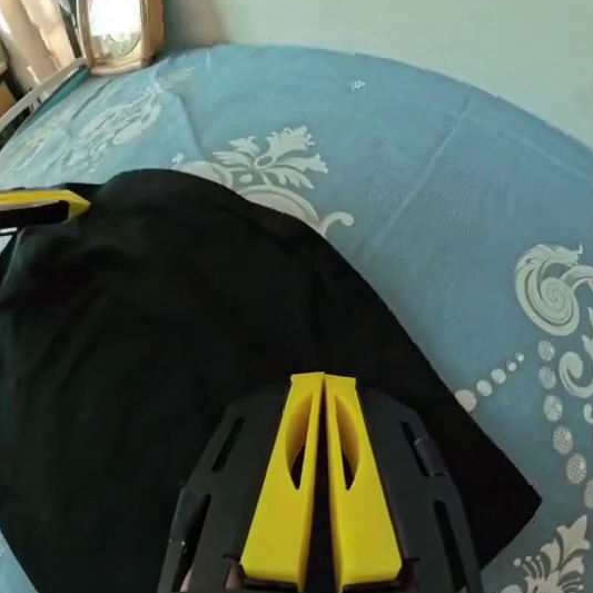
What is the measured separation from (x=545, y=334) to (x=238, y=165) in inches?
10.27

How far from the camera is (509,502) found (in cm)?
10.2

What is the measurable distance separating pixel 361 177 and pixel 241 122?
5.97 inches

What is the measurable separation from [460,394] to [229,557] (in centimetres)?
13.7

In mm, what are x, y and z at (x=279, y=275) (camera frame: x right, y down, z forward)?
(-10, -13, 186)

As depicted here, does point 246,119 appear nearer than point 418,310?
No

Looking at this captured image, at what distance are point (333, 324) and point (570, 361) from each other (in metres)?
0.15

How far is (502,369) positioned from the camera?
0.14 metres

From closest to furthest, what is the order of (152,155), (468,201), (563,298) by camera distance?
(563,298) < (468,201) < (152,155)

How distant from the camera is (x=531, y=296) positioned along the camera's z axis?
16.5 centimetres

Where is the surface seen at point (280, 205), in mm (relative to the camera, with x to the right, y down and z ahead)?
(-12, -67, 228)

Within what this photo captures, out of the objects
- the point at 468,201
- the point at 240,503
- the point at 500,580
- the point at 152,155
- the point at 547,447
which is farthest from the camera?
the point at 152,155

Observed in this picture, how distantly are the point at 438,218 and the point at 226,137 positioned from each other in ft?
0.69

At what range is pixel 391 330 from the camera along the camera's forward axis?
0.16 m

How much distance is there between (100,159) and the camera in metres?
0.34

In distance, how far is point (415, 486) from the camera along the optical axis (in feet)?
0.21

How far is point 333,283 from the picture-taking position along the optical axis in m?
0.18

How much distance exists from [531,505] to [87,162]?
1.744 ft

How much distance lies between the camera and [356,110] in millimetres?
287

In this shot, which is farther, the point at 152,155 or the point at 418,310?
the point at 152,155

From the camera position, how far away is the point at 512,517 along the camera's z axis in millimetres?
98

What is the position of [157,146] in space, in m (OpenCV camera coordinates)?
(-0.148, -0.169, 0.313)

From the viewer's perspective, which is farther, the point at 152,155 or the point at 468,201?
the point at 152,155
